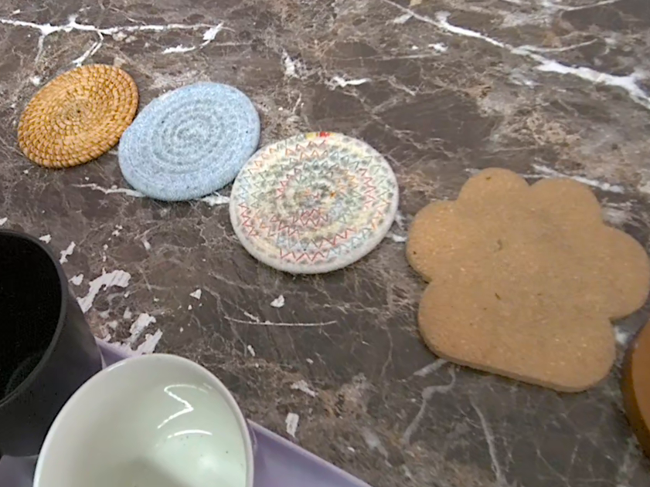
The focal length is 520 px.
Q: which is nearer, the surface at (199, 468) or the surface at (568, 157)
A: The surface at (199, 468)
Q: Of the surface at (513, 346) and the surface at (98, 131), which sits deeper in the scene?
A: The surface at (98, 131)
Q: Relative to the surface at (476, 319), how far back does the surface at (423, 62) sit?
A: 10.9 cm
Q: Please give distance of the surface at (476, 319) from the surface at (423, 62).
A: 19.5 cm
Q: Distance, the surface at (440, 137) to the surface at (568, 157)?
A: 7.3 cm
Q: Where along the depth axis is the surface at (440, 137), counting from the camera?
A: 37.3 cm
Q: What is the distance between the surface at (199, 468) and the surface at (513, 346), measured point to point?
A: 17.1 cm
